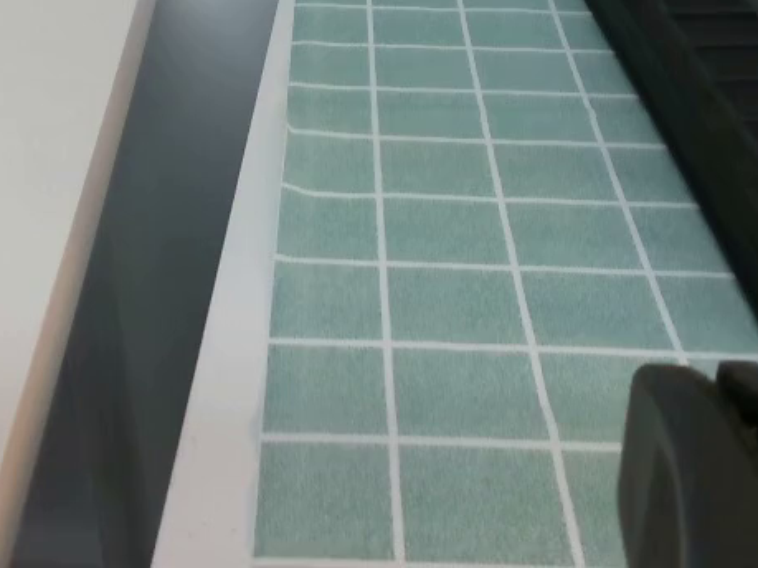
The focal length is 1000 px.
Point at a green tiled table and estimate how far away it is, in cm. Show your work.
Pixel: (454, 222)
Opposite edges: (278, 244), (732, 276)
Size in the image = √((732 - 278)² + (276 - 244)²) = 455 px
Real size ≈ 17.6 cm
Depth = focal length × real size / size in the image = 1000 × 17.6 / 455 = 38.7 cm
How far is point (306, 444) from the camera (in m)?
0.323
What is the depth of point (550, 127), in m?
0.470
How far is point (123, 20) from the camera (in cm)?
55.6
